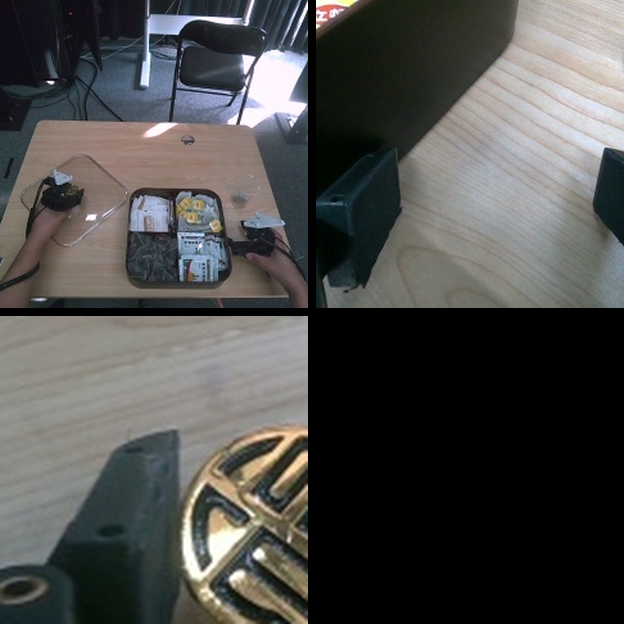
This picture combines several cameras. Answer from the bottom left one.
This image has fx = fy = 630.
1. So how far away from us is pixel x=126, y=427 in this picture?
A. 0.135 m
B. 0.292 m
A.
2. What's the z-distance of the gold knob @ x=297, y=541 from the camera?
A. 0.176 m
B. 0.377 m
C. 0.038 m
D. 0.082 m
D.
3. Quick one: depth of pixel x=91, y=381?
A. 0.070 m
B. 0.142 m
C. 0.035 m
B.
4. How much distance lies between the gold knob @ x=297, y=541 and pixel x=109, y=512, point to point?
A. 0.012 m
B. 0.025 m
B.
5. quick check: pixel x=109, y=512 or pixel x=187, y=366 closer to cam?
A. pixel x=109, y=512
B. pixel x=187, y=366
A.
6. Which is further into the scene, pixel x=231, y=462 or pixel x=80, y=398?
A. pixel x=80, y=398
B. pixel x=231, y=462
A.
